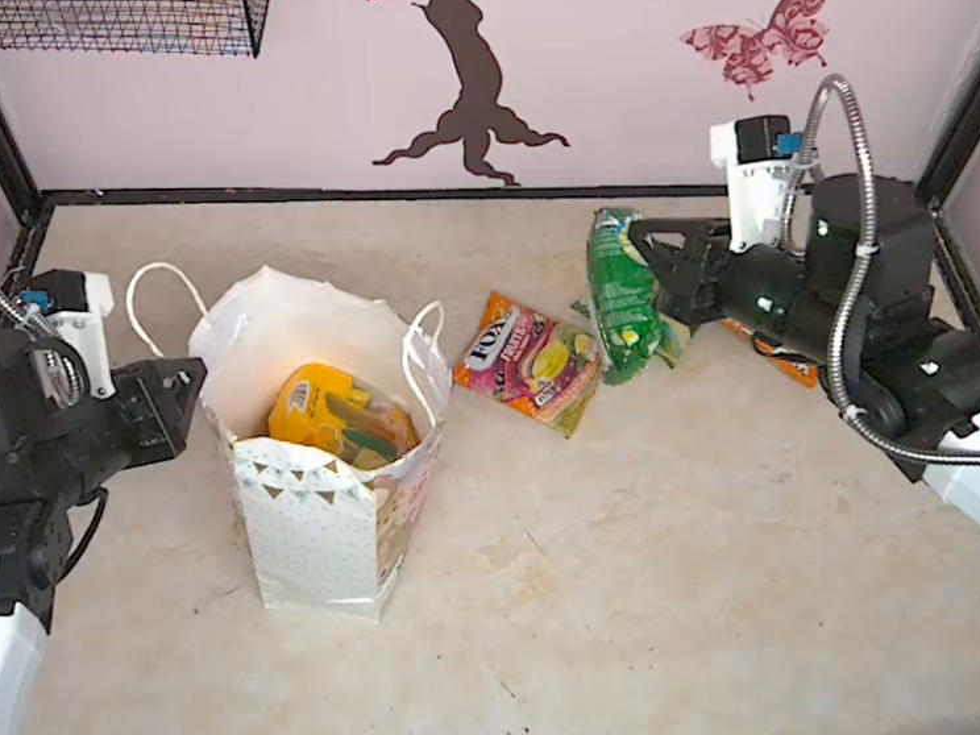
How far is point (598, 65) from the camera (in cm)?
115.7
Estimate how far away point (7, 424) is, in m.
0.541
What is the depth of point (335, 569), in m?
0.795
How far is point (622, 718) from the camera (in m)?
0.833
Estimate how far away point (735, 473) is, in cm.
98.6
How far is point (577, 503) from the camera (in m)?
0.964
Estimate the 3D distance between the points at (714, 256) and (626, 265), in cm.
10.6
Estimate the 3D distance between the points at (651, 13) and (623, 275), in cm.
46.8
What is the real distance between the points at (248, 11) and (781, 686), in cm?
76.9
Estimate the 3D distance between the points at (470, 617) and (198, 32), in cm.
60.2
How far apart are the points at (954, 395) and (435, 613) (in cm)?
52.7
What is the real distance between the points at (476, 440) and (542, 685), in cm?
25.7
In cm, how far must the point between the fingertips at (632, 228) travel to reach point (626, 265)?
2.9
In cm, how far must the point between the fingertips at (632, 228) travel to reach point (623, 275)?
3.8
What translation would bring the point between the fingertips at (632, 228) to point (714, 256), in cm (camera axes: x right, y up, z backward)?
3.6, -2.4, 9.8
